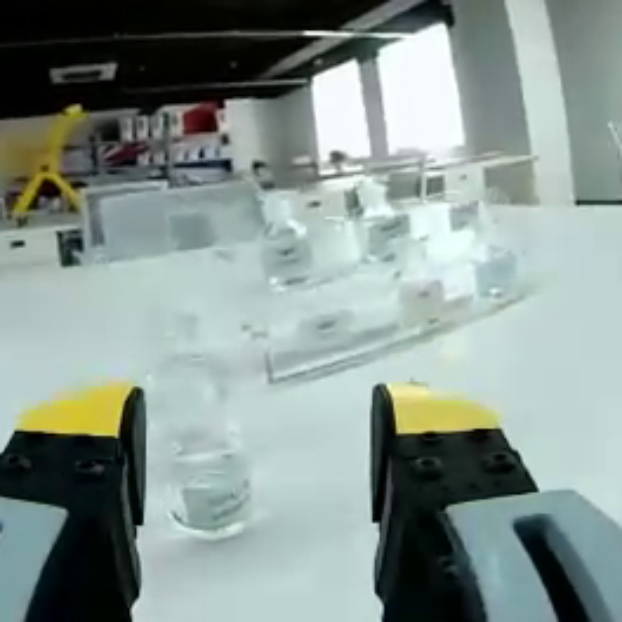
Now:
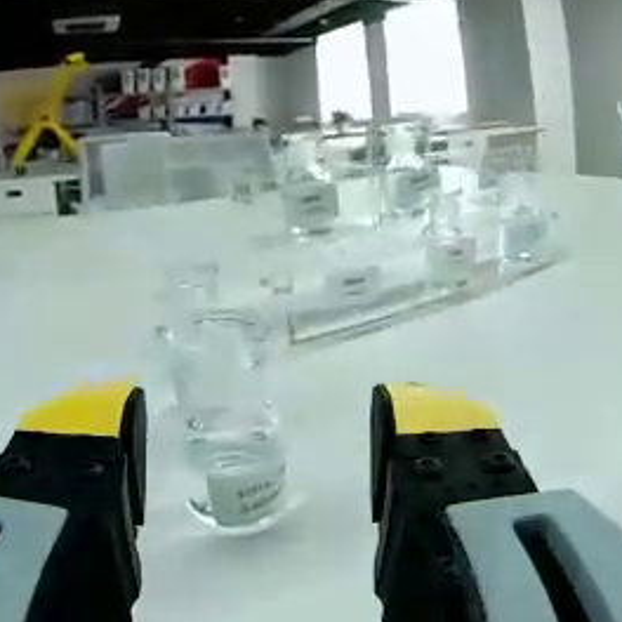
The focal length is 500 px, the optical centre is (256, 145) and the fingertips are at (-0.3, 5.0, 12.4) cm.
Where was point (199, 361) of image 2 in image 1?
[175, 399]
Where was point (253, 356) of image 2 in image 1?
[218, 391]
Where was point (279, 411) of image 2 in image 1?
[246, 438]
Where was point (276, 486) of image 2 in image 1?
[241, 498]
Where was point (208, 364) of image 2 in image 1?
[182, 398]
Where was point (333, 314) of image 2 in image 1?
[309, 354]
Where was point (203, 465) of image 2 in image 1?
[181, 481]
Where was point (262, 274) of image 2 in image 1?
[243, 320]
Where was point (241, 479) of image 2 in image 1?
[211, 491]
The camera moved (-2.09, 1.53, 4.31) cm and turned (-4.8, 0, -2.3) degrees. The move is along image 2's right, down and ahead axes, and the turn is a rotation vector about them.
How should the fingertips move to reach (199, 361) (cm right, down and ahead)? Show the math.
In image 1: (175, 399)
Lens distortion: too large to triangulate
Depth ≈ 17.0 cm
Right of the camera ≈ -2.1 cm
Down from the camera ≈ 7.9 cm
From the fingertips = (right, down, depth) - fingertips = (-2.1, 7.9, 17.0) - (-0.3, 5.0, 12.4) = (-1.8, 2.9, 4.6) cm
If I closed now, would that point be between the fingertips? no
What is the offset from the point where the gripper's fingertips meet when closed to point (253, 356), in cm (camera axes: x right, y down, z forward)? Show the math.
In image 1: (218, 391)
Lens distortion: too large to triangulate
Depth ≈ 17.3 cm
Right of the camera ≈ -0.1 cm
Down from the camera ≈ 7.8 cm
From the fingertips = (right, down, depth) - fingertips = (-0.1, 7.8, 17.3) - (-0.3, 5.0, 12.4) = (0.2, 2.8, 4.9) cm
If I closed now, would that point be between the fingertips? no
